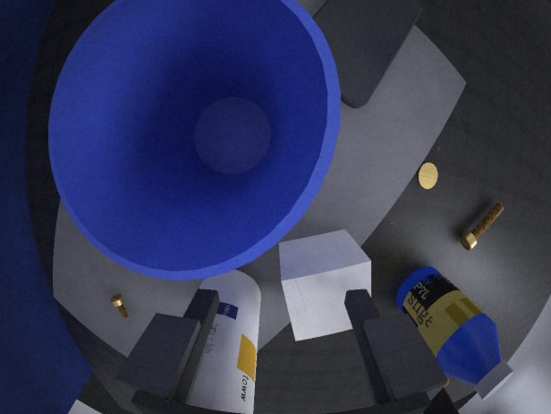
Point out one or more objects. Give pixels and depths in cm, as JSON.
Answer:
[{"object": "coin", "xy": [428, 176], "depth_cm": 16.0}, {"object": "phone", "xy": [365, 38], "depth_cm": 12.6}, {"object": "block", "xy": [322, 281], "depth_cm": 12.3}, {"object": "can", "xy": [230, 347], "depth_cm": 10.0}, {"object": "bottle", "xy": [454, 331], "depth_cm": 10.8}, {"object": "cup", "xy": [193, 129], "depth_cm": 14.5}]

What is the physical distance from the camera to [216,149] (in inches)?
5.96

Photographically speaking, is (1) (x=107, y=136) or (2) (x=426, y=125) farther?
(2) (x=426, y=125)

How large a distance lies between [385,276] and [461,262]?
0.108 meters

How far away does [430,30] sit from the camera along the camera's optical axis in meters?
0.126

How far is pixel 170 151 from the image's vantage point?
117mm

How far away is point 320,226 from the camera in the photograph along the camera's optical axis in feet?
0.562

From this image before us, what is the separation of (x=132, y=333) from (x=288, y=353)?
7.56 inches

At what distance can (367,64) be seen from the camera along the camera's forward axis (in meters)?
0.131

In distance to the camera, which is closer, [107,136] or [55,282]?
[107,136]

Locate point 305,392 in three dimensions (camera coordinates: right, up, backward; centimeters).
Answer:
(4.2, -26.3, -23.8)

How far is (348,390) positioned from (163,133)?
380 millimetres

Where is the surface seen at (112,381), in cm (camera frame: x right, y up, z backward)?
(-31.6, -33.4, -25.2)

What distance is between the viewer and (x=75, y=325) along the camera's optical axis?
21.3 centimetres

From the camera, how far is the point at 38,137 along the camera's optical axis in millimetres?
143

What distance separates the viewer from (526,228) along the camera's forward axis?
0.591 ft

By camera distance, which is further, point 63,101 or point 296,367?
point 296,367

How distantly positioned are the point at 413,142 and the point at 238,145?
5.51 inches
